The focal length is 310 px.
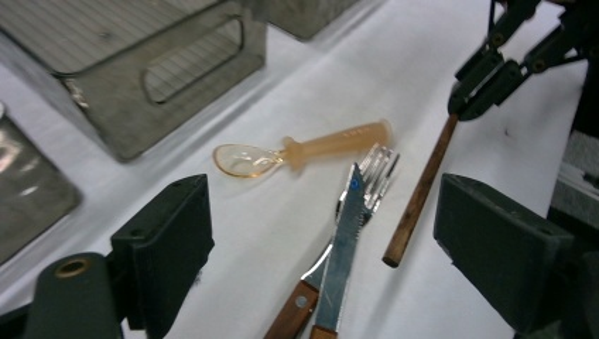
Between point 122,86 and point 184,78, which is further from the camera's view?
point 184,78

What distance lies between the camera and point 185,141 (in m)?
0.22

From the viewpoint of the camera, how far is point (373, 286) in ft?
0.59

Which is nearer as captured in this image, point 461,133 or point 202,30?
point 202,30

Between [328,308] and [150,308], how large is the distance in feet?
0.39

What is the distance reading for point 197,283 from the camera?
0.563ft

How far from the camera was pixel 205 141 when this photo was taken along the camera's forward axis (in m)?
0.23

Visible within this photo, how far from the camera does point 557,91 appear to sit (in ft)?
0.98

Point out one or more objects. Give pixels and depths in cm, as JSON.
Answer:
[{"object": "amber plastic spoon", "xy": [304, 149], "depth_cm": 21.8}, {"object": "fork", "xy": [379, 170], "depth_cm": 22.5}, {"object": "wooden-handled knife", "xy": [342, 247], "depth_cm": 18.4}]

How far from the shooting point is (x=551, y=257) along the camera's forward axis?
62 millimetres

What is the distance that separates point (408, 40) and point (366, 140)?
164 mm

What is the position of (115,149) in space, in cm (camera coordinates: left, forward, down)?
(11.7, 19.3, -1.3)

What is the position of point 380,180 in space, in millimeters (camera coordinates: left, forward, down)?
(-58, 220, 7)

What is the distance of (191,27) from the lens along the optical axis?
180 mm

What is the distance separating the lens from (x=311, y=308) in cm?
16.4

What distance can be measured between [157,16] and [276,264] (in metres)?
0.27

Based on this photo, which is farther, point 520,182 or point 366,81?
point 366,81

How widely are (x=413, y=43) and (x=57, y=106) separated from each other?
31.8 cm
